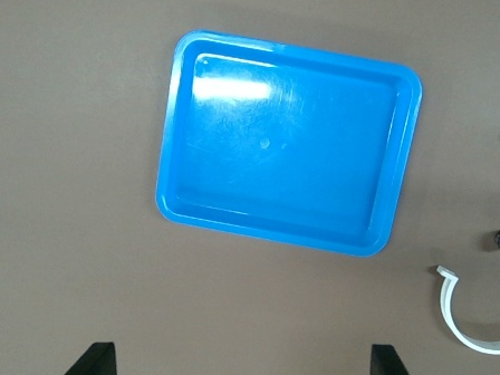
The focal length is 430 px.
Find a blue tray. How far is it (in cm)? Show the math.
Location: (287, 138)
Edges: (165, 122), (405, 165)
Apparent span = sqrt((405 - 165)^2 + (165 - 122)^2) = 244 px
Actual span: about 33.3 cm
Distance from the camera = focal length * actual span / apparent span = 430 * 33.3 / 244 = 58.7 cm
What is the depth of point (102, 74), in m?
0.610
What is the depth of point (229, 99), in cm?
60.7
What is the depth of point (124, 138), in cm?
62.6
